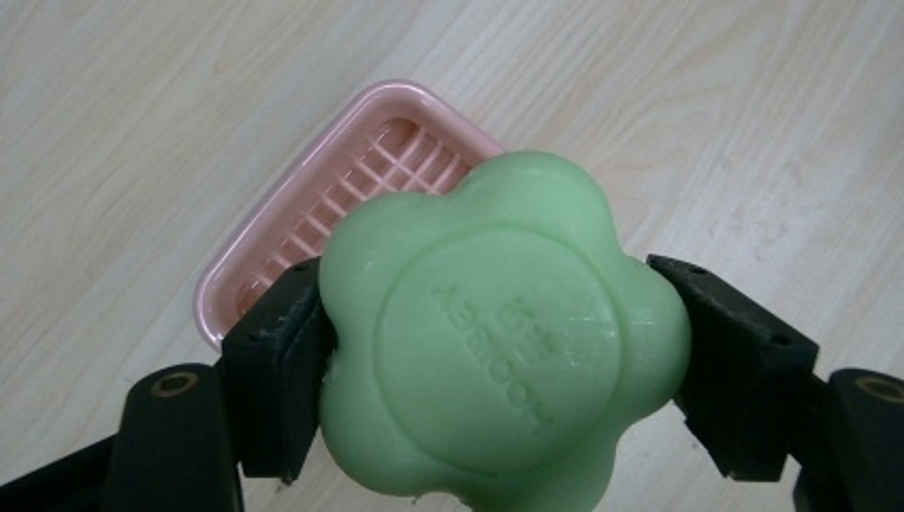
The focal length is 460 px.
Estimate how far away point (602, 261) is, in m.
0.074
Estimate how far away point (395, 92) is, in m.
0.176
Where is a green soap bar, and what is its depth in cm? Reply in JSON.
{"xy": [512, 329], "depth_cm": 7.0}
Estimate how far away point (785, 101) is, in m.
0.213
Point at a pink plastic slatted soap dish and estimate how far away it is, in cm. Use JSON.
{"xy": [399, 144], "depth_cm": 18.9}
